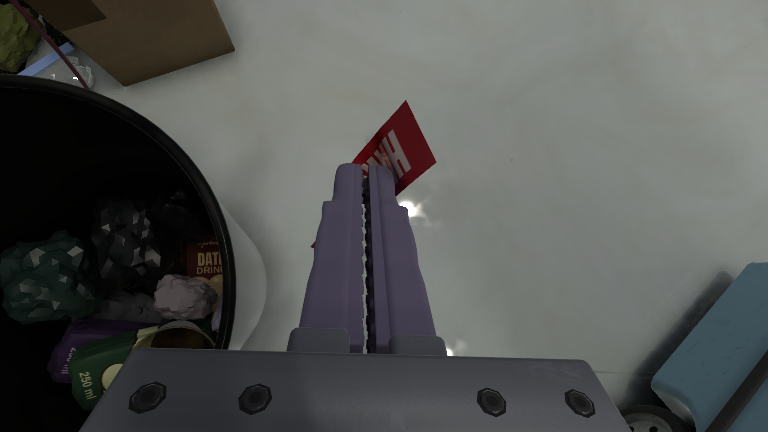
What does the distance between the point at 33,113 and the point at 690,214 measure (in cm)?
83.4

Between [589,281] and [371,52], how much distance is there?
0.501 metres

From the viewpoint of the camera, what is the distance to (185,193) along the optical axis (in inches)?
14.10

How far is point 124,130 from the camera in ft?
0.840

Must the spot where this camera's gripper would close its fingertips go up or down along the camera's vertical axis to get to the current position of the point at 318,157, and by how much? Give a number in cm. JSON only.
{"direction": "up", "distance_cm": 7.2}

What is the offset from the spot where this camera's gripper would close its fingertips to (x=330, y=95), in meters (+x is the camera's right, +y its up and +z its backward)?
(-0.074, 0.172, -0.388)

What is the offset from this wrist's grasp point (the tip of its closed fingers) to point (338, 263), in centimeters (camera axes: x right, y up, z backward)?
(-0.3, -3.0, 6.9)

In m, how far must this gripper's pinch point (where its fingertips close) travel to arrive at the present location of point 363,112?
0.416

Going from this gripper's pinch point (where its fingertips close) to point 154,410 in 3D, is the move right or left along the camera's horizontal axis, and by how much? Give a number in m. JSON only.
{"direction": "left", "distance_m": 0.023}

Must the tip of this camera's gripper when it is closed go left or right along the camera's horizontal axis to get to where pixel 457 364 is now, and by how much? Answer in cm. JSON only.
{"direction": "right", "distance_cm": 2.3}

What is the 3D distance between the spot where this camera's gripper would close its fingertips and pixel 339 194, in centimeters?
3.5

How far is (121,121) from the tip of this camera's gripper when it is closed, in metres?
0.188

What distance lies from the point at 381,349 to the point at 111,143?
0.318 meters

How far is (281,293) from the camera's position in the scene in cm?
49.8

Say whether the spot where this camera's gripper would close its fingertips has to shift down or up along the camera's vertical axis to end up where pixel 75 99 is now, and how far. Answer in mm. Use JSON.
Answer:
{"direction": "up", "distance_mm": 58}

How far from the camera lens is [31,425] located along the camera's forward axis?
0.298 m

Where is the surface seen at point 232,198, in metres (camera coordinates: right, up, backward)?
(-0.218, 0.025, -0.512)

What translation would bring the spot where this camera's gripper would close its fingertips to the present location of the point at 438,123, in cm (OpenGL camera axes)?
(9.7, 13.2, -40.1)

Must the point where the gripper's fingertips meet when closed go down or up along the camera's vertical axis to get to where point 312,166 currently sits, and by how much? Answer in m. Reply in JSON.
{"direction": "up", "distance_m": 0.058}

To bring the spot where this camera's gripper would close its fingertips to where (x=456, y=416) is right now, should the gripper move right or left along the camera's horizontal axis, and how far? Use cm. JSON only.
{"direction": "right", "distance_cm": 2.1}
